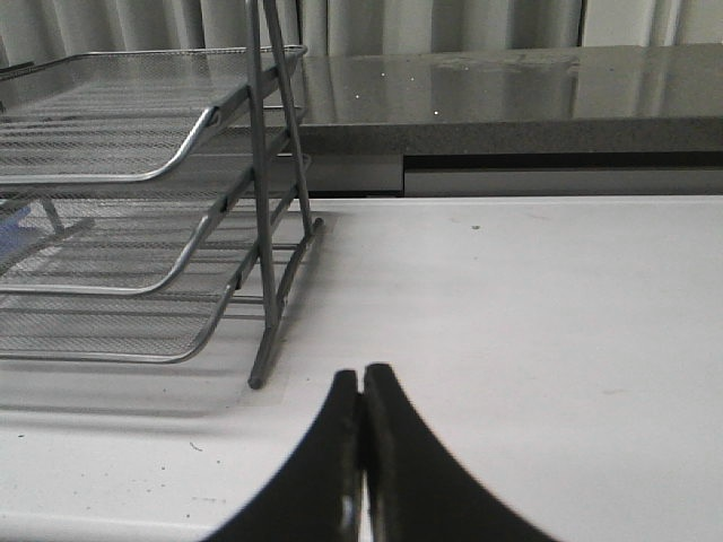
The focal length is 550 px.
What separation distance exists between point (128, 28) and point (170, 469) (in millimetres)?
1248

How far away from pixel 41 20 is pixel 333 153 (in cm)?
112.8

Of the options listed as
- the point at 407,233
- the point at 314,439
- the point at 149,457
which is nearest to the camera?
the point at 314,439

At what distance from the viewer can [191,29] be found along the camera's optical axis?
129.8 centimetres

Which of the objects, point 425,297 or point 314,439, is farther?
point 425,297

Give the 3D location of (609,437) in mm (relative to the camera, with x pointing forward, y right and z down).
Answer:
(342, 153, 110)

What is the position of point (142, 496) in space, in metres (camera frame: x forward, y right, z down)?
(0.319, -0.122, 0.135)

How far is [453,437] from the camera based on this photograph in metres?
0.348

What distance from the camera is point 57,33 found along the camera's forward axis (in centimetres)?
140.3

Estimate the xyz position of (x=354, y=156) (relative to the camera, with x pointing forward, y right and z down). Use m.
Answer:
(0.691, -0.005, -0.126)

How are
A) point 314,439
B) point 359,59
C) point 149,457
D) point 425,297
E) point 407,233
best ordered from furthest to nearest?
point 359,59 > point 407,233 > point 425,297 > point 149,457 > point 314,439

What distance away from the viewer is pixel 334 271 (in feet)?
1.778

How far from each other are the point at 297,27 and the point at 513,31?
1.602 feet

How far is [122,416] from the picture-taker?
1.235ft

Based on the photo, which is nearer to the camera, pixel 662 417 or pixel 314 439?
pixel 314 439

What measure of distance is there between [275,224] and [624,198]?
437 millimetres

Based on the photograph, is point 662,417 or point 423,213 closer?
point 662,417

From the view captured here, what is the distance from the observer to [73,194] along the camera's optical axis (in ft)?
1.311

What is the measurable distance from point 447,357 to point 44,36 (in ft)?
4.738

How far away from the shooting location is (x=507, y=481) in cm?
31.7

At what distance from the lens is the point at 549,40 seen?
4.107 ft

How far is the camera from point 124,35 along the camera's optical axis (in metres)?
1.321

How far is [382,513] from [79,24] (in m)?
1.560
